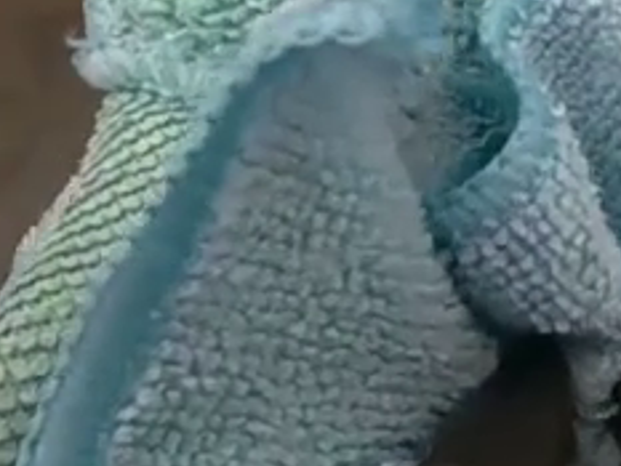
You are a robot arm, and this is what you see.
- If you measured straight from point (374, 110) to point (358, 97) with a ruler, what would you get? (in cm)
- 0.2 centimeters
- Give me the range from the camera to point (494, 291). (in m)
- 0.090 meters
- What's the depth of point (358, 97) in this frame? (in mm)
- 84 millimeters
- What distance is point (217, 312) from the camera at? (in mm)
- 87 millimeters
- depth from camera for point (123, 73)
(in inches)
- 4.2 inches
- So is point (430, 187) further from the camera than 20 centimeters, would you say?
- Nope
